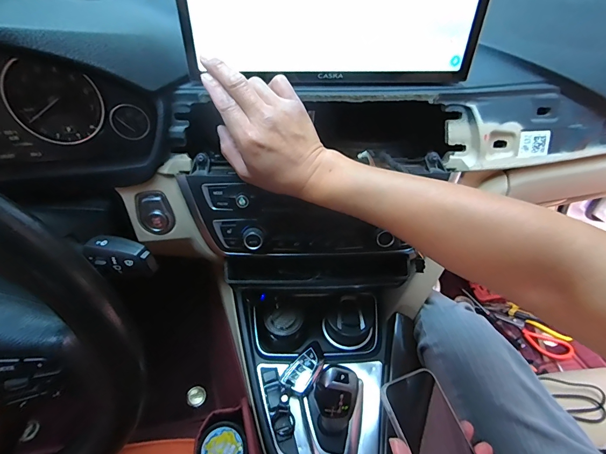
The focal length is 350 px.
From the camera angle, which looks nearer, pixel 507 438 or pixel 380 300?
pixel 507 438

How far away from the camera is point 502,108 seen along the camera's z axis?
428 millimetres

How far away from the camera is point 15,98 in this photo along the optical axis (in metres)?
0.397

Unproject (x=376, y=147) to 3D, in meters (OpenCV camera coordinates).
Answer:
(0.104, -0.112, 0.494)

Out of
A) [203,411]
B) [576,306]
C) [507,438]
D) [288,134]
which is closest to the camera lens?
[576,306]

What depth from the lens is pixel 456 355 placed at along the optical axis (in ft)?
1.482

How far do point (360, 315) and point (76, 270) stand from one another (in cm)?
42.5

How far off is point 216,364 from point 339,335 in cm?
41.7

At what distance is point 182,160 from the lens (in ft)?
1.406

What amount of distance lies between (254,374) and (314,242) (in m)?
0.227

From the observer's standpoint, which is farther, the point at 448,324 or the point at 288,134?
the point at 448,324

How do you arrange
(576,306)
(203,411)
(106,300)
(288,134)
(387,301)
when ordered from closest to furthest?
1. (106,300)
2. (576,306)
3. (288,134)
4. (387,301)
5. (203,411)

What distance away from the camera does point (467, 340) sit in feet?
1.491

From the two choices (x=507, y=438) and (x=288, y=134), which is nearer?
(x=288, y=134)

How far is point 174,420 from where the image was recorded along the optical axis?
0.771m

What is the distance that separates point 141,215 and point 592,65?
607 millimetres

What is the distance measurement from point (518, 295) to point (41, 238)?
1.168ft

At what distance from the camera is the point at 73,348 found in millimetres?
233

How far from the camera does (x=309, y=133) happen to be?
1.250 feet

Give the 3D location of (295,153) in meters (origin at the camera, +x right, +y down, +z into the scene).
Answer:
(-0.008, -0.077, 0.364)

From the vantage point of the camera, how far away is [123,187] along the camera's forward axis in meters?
0.430

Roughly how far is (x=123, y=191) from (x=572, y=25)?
2.080 ft

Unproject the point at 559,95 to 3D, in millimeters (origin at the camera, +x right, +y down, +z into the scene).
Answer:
(327, -168, 445)
